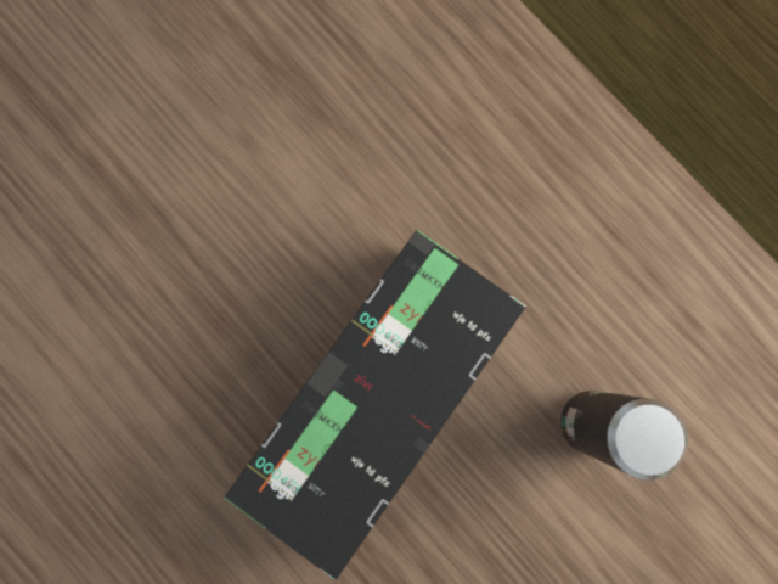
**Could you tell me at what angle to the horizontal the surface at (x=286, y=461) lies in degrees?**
Approximately 0 degrees.

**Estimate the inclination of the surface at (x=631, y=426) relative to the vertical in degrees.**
Approximately 90 degrees.

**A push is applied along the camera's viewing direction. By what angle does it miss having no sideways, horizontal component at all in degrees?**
Approximately 6 degrees.

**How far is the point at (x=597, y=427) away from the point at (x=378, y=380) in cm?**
Approximately 15.6 cm.

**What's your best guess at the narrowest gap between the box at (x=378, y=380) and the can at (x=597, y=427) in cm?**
Approximately 8.4 cm.

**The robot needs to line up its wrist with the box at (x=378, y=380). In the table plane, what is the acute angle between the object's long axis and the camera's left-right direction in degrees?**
Approximately 54 degrees.

